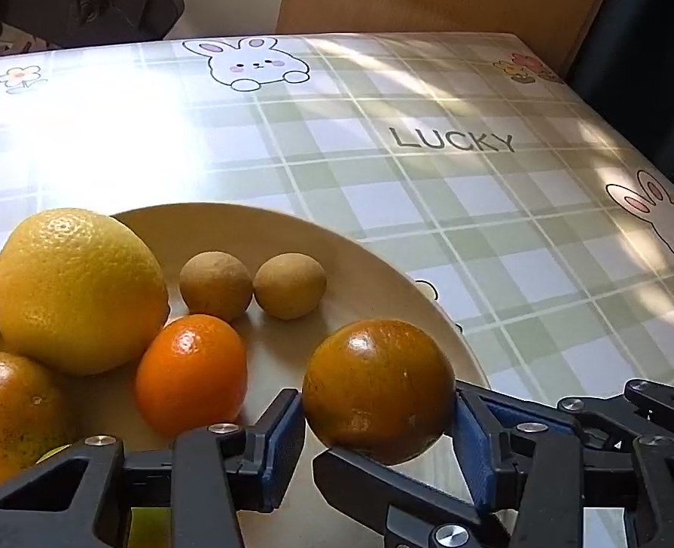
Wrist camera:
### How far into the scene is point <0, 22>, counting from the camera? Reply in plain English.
Point <0, 22> appears at a camera distance of 90.2cm.

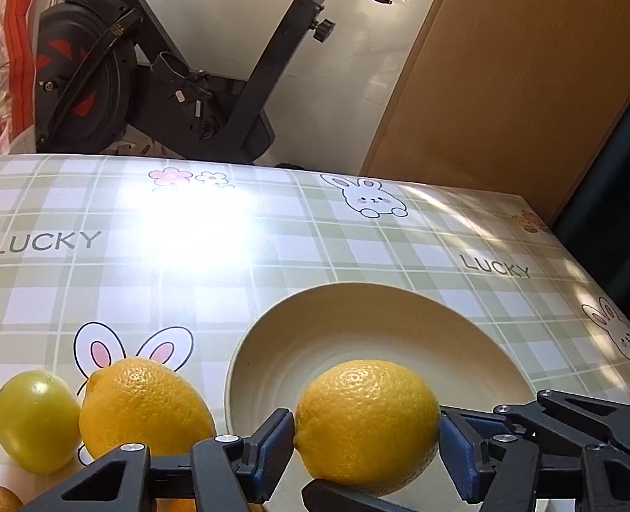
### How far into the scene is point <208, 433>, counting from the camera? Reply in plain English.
Point <208, 433> appears at a camera distance of 16.9cm.

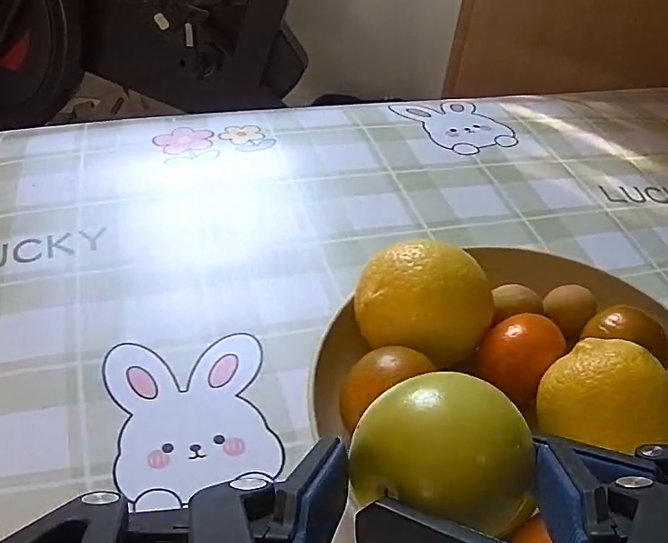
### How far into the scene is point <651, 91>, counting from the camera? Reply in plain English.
Point <651, 91> appears at a camera distance of 60.7cm.

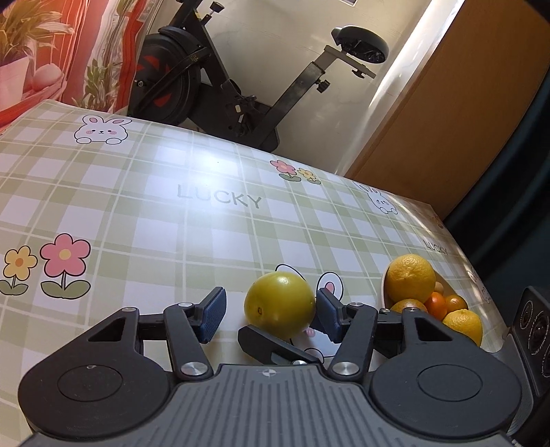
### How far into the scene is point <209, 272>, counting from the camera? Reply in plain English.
Point <209, 272> appears at a camera distance of 19.0cm.

